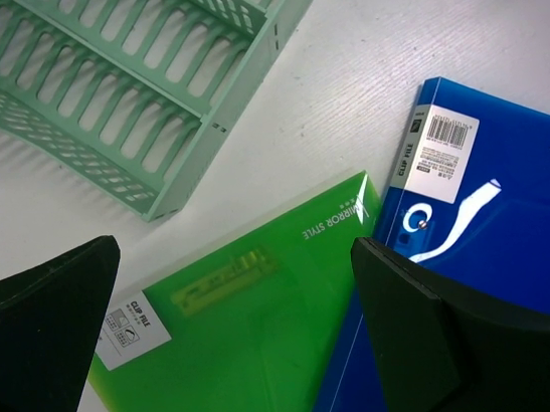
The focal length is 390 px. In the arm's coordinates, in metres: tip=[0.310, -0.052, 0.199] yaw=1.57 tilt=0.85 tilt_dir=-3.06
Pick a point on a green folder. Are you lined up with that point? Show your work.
Green folder: at (251, 315)
Spot straight below the gripper: (264, 211)
Gap right in the picture ≈ -0.011 m
Gap up in the picture ≈ -0.092 m
Picture right, in the arm's axes = (cos(yaw), sin(yaw)) = (cos(1.57), sin(1.57)) = (0.001, 1.000)
Picture up, in the arm's axes = (-sin(yaw), cos(yaw)) = (-1.000, 0.001)
Move = gap right * picture right + gap up * picture up = -0.011 * (0.001, 1.000) + (-0.092) * (-1.000, 0.001) = (0.092, -0.011) m
New position = tip + move = (0.310, -0.052) + (0.092, -0.011) = (0.402, -0.063) m
Length of the move = sqrt(0.092^2 + (-0.011)^2) = 0.093 m
Lined up (within 0.02 m)? 0.093 >= 0.02, so no
